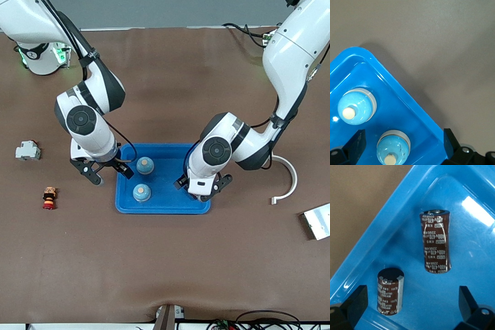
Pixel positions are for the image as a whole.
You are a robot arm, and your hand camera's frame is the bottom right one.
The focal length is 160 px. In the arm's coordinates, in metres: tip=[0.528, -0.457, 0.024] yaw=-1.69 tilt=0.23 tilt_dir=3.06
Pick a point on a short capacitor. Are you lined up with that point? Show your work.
Short capacitor: at (389, 290)
Spot straight below the gripper: (414, 277)
Gap right in the image ≈ -0.026 m
Gap up in the image ≈ 0.003 m
Image right, in the arm's axes = (cos(yaw), sin(yaw)) = (cos(-1.69), sin(-1.69)) = (-0.119, -0.993)
Image up, in the arm's axes = (-sin(yaw), cos(yaw)) = (0.993, -0.119)
Move = gap right * image right + gap up * image up = -0.026 * (-0.119, -0.993) + 0.003 * (0.993, -0.119) = (0.006, 0.025) m
Goal = tip + move = (0.528, -0.457) + (0.006, 0.025) = (0.534, -0.432) m
Distance to move = sqrt(0.006^2 + 0.025^2) = 0.026 m
Lined up (within 0.02 m)? 0.026 >= 0.02, so no
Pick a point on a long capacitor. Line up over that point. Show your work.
Long capacitor: at (435, 241)
Spot straight below the gripper: (414, 277)
Gap right in the image ≈ 0.023 m
Gap up in the image ≈ 0.058 m
Image right, in the arm's axes = (cos(yaw), sin(yaw)) = (cos(-1.69), sin(-1.69)) = (-0.119, -0.993)
Image up, in the arm's axes = (-sin(yaw), cos(yaw)) = (0.993, -0.119)
Move = gap right * image right + gap up * image up = 0.023 * (-0.119, -0.993) + 0.058 * (0.993, -0.119) = (0.055, -0.030) m
Goal = tip + move = (0.528, -0.457) + (0.055, -0.030) = (0.583, -0.487) m
Distance to move = sqrt(0.055^2 + (-0.030)^2) = 0.063 m
Already lined up (within 0.02 m)? 0.063 >= 0.02, so no
